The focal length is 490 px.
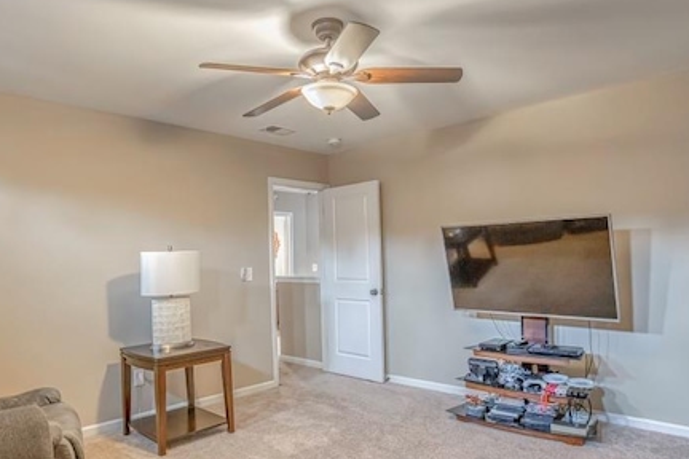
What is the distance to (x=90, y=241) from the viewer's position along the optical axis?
11.5 ft

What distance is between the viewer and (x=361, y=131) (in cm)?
462

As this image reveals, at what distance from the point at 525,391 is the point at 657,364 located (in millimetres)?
891

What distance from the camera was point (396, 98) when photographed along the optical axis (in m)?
3.68

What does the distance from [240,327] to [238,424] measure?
3.44ft

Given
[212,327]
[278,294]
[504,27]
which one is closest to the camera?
[504,27]

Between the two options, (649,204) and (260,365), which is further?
(260,365)

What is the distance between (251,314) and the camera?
179 inches

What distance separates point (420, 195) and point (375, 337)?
1462 mm

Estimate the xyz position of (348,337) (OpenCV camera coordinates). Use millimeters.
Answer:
(35, 1145, 5085)

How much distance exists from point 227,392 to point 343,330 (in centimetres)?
190

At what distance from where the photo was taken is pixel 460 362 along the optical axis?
4.36 metres

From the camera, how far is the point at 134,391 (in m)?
3.66

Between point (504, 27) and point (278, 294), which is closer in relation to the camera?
point (504, 27)

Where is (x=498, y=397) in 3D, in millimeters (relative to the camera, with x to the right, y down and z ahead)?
(1145, 1267, 3641)

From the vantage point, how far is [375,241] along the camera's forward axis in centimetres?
489

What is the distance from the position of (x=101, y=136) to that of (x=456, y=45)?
8.55 ft

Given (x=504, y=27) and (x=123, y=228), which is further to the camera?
(x=123, y=228)

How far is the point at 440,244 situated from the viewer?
14.9ft

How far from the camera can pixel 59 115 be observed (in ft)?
11.3

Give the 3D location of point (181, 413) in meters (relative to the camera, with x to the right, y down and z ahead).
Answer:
(-1.28, 1.44, 3.64)

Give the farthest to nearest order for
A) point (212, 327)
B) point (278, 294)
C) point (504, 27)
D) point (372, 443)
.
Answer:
point (278, 294) → point (212, 327) → point (372, 443) → point (504, 27)

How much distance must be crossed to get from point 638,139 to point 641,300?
112 centimetres
